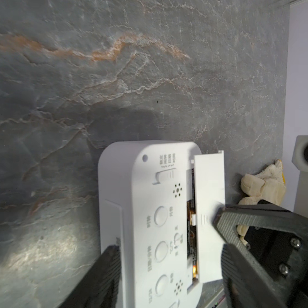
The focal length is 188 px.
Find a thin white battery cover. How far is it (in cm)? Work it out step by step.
Position in the image: (209, 187)
Opposite edges: (208, 154), (212, 280)
Size in pixels = √((212 − 208)² + (280 − 154)²) = 126 px
True size ≈ 8.8 cm
Depth = focal length × true size ÷ size in pixels = 188 × 8.8 ÷ 126 = 13.1 cm
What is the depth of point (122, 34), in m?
0.151
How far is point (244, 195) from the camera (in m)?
0.357
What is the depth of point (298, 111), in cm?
58.3
